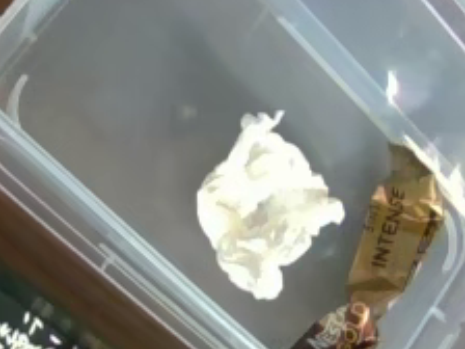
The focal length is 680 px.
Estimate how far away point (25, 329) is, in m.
0.34
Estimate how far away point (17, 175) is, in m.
0.34
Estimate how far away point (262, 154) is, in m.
0.34
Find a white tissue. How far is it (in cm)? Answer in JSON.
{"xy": [268, 206], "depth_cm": 34.8}
